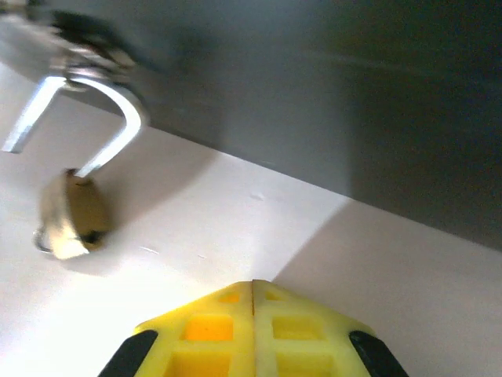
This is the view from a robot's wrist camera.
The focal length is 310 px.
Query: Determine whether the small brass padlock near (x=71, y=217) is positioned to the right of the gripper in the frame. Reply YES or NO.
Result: NO
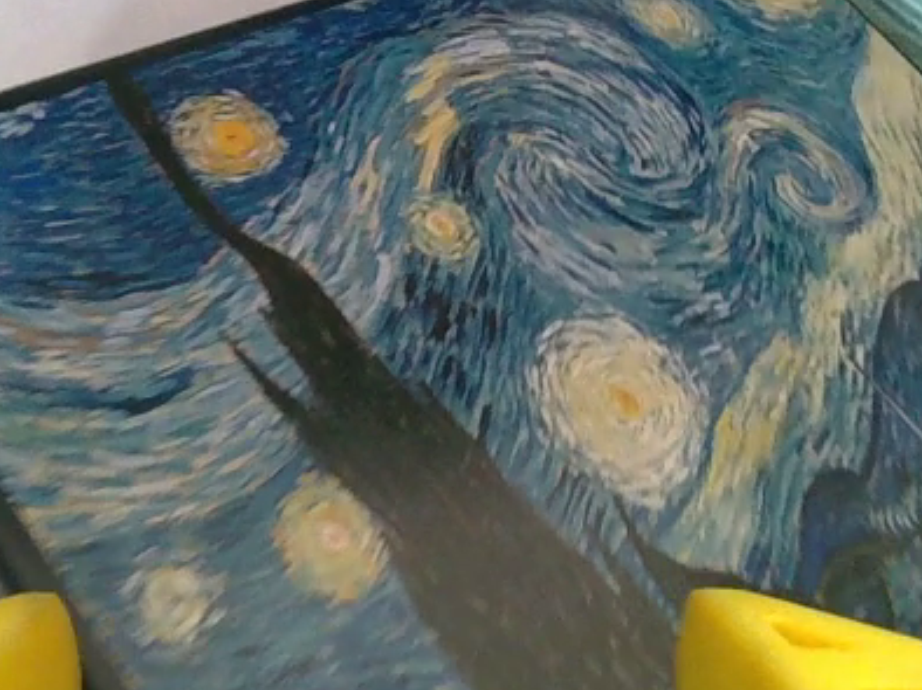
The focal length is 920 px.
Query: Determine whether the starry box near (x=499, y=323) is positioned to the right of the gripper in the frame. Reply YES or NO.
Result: YES
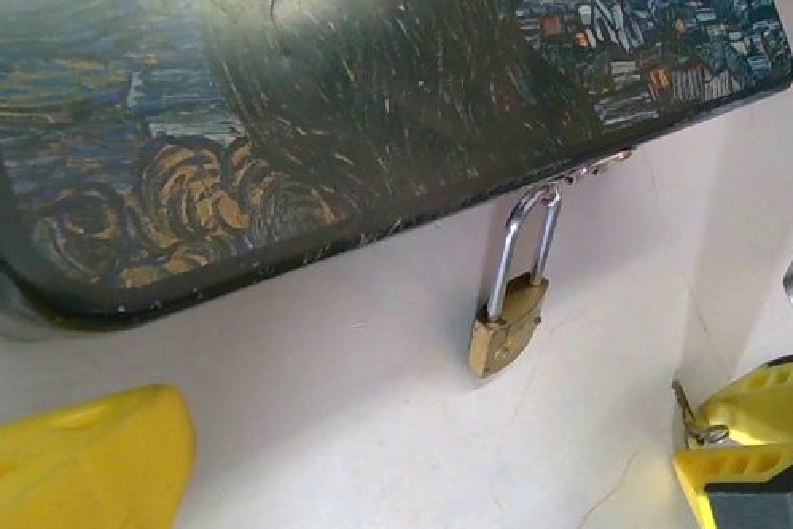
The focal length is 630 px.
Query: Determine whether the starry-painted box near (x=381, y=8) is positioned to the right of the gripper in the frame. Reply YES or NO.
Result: NO
